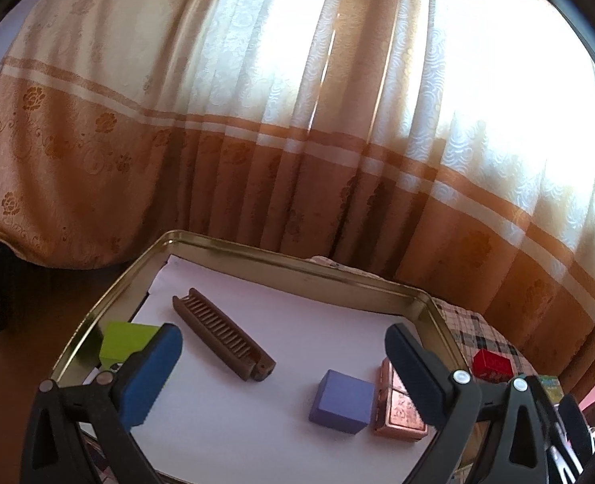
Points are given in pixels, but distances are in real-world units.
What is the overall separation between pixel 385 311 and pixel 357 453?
168 mm

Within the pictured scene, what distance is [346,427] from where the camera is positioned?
0.419 ft

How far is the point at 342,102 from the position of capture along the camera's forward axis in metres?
0.438

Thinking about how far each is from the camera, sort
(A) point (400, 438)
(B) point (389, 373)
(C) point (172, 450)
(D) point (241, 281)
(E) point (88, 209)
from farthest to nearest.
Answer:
(E) point (88, 209), (D) point (241, 281), (B) point (389, 373), (A) point (400, 438), (C) point (172, 450)

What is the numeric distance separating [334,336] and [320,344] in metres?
0.019

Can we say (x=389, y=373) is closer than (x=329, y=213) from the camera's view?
Yes

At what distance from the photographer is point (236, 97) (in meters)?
0.656

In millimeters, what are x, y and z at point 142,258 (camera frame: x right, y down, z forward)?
(-122, 12, 165)

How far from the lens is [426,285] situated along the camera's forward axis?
467 millimetres

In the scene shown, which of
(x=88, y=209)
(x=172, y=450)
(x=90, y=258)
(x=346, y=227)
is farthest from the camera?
(x=90, y=258)

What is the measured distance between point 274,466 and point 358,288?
187 millimetres

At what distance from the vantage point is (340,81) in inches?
17.58

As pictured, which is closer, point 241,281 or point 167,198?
point 241,281

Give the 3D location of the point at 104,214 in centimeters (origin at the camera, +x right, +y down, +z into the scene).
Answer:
(-73.1, -11.8, 71.7)

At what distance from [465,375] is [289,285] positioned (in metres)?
0.197

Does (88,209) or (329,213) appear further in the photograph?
(88,209)

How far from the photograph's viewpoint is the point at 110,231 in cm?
76.8

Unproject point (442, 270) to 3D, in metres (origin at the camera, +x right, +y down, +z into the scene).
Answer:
(0.311, 0.056, 0.455)

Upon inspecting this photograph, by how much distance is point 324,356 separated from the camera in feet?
0.628

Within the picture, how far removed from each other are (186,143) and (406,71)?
2.750ft

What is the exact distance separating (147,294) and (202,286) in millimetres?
55

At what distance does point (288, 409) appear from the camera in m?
0.140

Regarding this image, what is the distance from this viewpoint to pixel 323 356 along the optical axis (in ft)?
0.627
